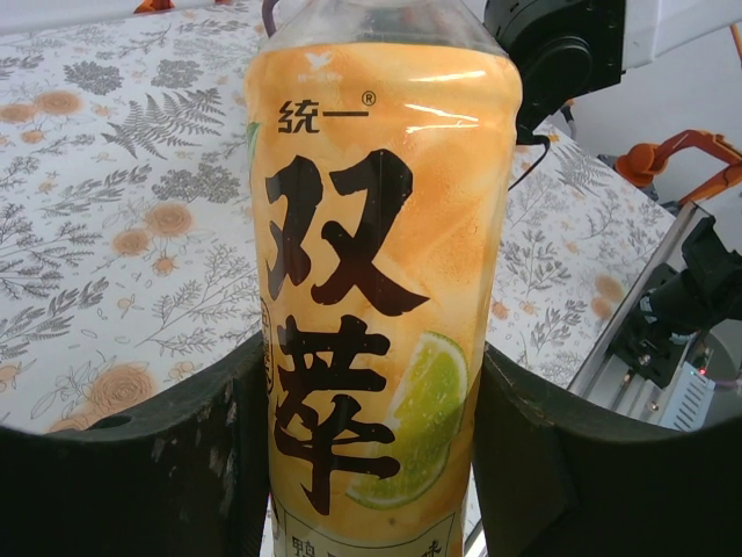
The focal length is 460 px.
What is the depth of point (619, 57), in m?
0.246
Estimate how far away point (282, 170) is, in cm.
8.4
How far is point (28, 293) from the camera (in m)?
0.355
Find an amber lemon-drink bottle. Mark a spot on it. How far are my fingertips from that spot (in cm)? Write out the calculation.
Where the fingertips would meet: pixel (370, 336), depth ≈ 14.9 cm
Amber lemon-drink bottle: pixel (385, 101), depth ≈ 7.6 cm
Forward = object depth - fingertip depth = 7.6 - 14.9 = -7.3 cm
Right of the fingertips ≈ 0.2 cm
Down from the fingertips ≈ -4.8 cm
Straight-line distance = sqrt(forward^2 + right^2 + down^2) = sqrt((-7.3)^2 + 0.2^2 + (-4.8)^2) = 8.7 cm
